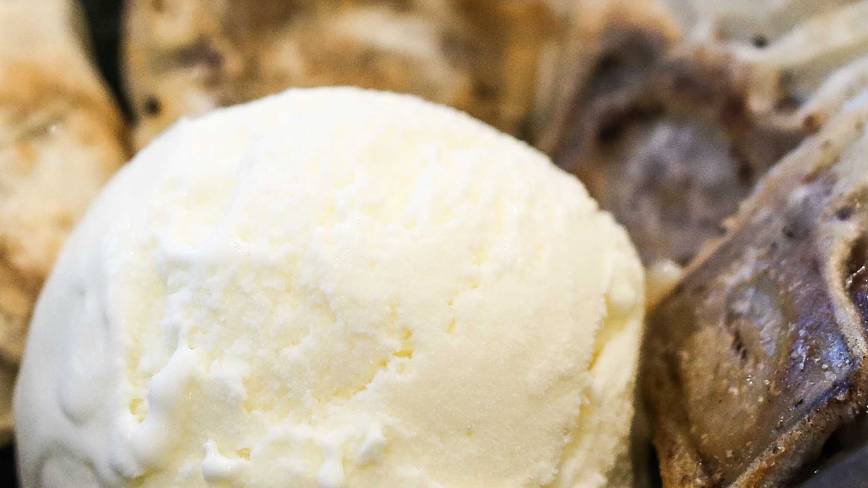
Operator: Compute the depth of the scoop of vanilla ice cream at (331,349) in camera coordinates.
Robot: About 0.304m.
